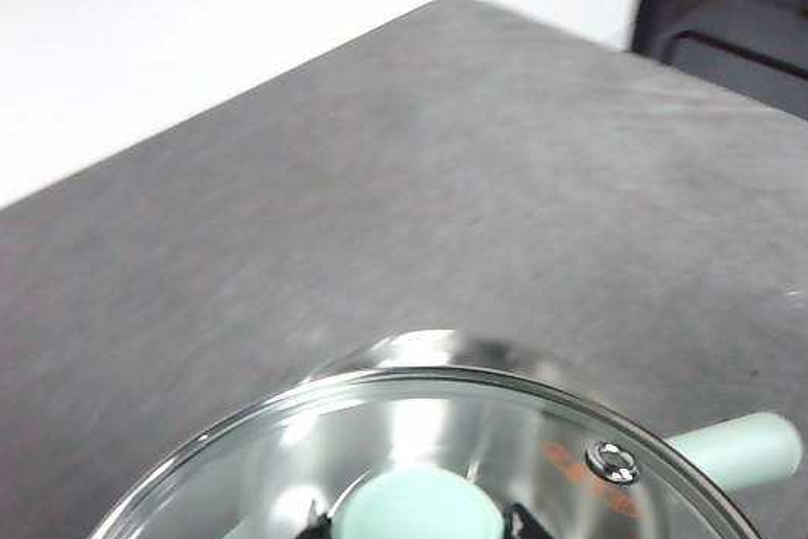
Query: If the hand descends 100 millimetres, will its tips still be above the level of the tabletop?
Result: yep
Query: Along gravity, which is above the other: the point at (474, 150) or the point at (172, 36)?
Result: the point at (172, 36)
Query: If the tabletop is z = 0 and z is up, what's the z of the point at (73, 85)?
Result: 66 millimetres
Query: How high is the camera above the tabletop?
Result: 363 millimetres
